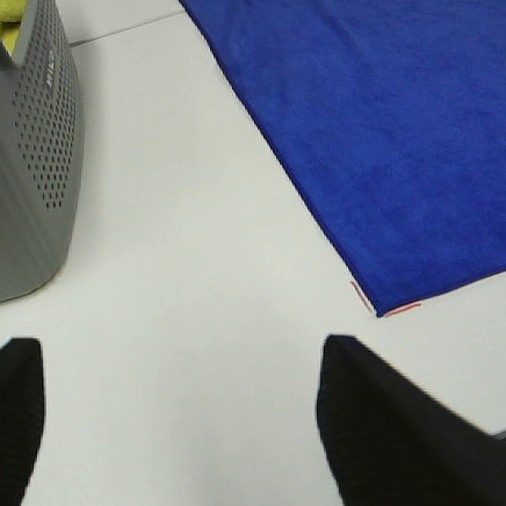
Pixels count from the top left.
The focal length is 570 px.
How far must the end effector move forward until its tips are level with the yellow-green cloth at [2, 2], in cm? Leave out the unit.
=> 41.2
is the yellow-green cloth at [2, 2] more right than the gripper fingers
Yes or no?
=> No.
